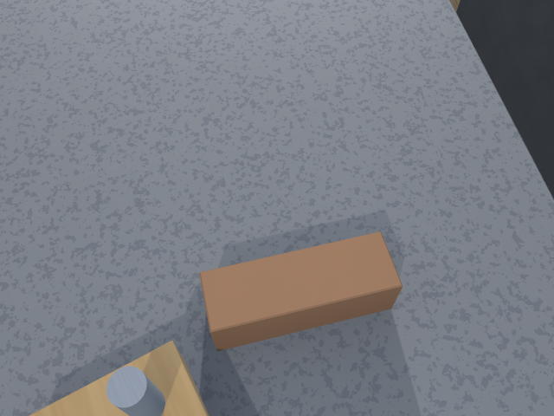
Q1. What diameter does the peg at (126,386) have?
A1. 1.6 cm

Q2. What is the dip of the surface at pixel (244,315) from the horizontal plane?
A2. 0 degrees

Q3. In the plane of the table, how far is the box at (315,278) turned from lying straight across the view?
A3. 14 degrees

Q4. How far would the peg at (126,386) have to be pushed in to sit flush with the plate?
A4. 3.8 cm

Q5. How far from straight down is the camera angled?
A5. 31 degrees

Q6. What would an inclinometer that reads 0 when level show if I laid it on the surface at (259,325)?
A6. 90 degrees

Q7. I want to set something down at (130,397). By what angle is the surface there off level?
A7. 0 degrees

